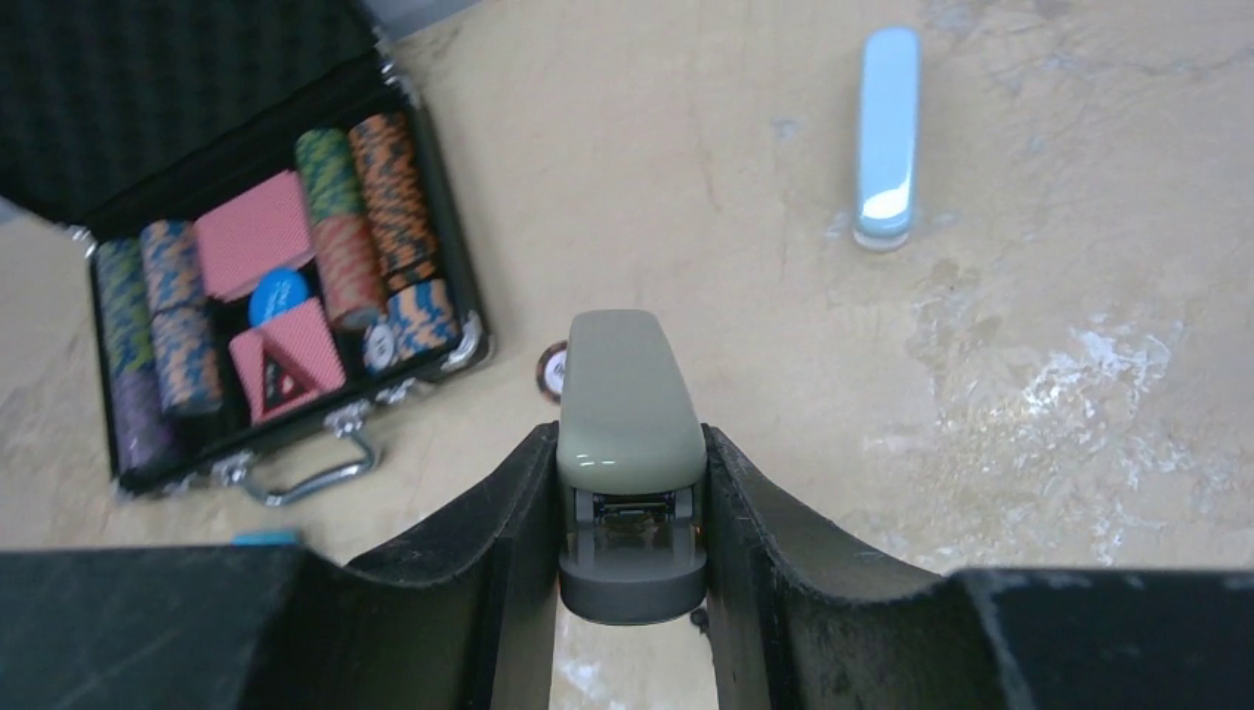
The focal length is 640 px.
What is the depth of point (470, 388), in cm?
41.6
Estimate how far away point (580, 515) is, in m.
0.114
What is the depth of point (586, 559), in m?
0.114
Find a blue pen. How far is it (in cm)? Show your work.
Pixel: (890, 55)
Opposite edges: (860, 137), (916, 140)
Apparent size = √((916 - 860)² + (140 - 137)²) = 56 px
Physical size ≈ 2.7 cm
Depth = focal length × physical size / apparent size = 640 × 2.7 / 56 = 30.9 cm
